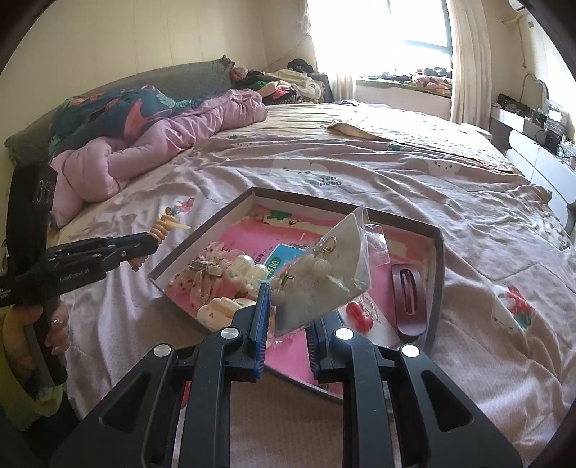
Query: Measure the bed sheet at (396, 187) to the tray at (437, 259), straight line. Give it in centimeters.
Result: About 20.9cm.
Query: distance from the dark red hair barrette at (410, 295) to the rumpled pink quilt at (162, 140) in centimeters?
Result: About 91.3cm.
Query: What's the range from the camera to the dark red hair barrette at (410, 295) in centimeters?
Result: About 18.7cm.
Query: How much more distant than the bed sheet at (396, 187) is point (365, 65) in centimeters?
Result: About 167.4cm.
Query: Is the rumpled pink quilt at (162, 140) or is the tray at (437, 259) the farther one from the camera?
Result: The rumpled pink quilt.
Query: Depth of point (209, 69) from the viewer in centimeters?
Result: About 159.5cm.
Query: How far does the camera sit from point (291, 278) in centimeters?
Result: About 10.5cm.
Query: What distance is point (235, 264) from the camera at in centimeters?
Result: About 24.0cm.
